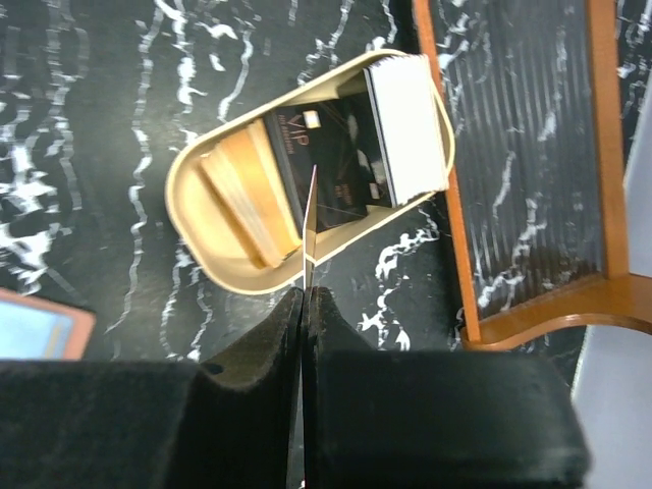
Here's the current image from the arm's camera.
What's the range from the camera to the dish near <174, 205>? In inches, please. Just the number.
9.0

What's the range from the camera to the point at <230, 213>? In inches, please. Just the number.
10.4

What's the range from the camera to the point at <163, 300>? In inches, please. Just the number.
10.7

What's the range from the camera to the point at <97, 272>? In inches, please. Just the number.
10.1

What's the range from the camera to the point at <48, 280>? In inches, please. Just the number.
9.8

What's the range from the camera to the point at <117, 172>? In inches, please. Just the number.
9.9

